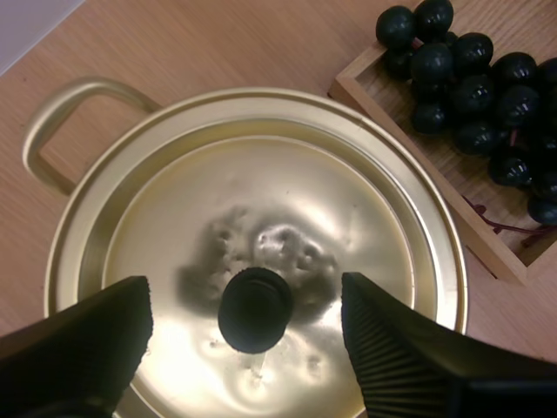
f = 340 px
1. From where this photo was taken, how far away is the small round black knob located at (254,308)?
About 4.4in from the camera.
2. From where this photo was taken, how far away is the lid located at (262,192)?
About 5.5in from the camera.
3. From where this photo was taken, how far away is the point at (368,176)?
About 5.6in from the camera.
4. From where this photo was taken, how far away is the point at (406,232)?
About 5.6in from the camera.
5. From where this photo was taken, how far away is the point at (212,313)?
About 5.3in from the camera.
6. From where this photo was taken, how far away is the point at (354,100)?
About 7.6in from the camera.
